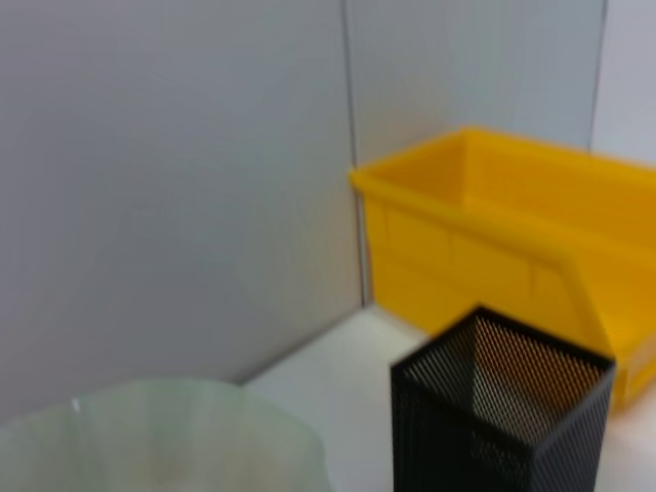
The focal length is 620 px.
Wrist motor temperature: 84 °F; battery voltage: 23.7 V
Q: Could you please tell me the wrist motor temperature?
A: The wrist motor temperature is 84 °F.
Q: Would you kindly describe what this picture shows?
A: A black mesh holder, a yellow plastic bin and a pale, translucent rounded object sit on a white surface in front of pale grey panels.
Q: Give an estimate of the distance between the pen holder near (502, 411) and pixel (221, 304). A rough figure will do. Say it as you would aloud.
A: one hundred eighty-nine millimetres
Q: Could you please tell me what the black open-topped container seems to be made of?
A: Black metal mesh
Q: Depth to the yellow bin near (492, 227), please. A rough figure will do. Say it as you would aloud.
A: three hundred eighty millimetres
